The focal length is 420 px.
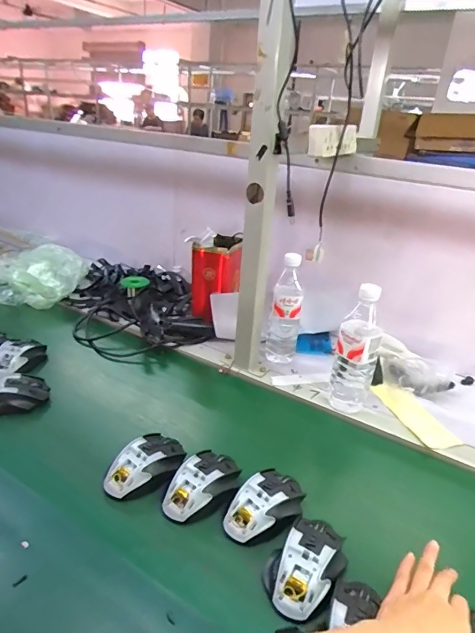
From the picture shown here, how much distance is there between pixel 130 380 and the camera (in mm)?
804

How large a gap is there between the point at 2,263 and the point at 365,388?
0.955 metres

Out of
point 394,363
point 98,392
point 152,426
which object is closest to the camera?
point 152,426

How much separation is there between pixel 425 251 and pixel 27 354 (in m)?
0.834

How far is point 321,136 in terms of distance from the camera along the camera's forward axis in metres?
0.715

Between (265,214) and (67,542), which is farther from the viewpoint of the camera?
(265,214)

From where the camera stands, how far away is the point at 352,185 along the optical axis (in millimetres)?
881

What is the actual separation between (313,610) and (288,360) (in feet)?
1.709

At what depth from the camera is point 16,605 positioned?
0.411m

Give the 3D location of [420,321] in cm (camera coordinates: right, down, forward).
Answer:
(40.6, 1.0, 92.2)

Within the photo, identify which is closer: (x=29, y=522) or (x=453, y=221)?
(x=29, y=522)

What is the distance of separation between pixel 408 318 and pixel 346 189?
317mm

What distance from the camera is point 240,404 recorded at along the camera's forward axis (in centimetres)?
88.1

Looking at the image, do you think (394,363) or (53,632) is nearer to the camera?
(53,632)

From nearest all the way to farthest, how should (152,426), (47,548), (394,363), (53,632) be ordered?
(53,632), (47,548), (152,426), (394,363)

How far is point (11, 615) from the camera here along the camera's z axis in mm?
403

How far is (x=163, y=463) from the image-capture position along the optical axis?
56.8 cm

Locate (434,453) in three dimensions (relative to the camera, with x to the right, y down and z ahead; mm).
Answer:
(313, 218, 657)

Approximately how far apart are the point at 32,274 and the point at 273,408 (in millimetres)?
651

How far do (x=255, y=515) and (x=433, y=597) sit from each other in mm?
202

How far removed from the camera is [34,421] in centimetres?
67.8

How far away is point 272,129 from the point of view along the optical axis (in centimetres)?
64.6

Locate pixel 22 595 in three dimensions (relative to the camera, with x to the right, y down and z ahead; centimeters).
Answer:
(-21.7, 28.1, 42.1)
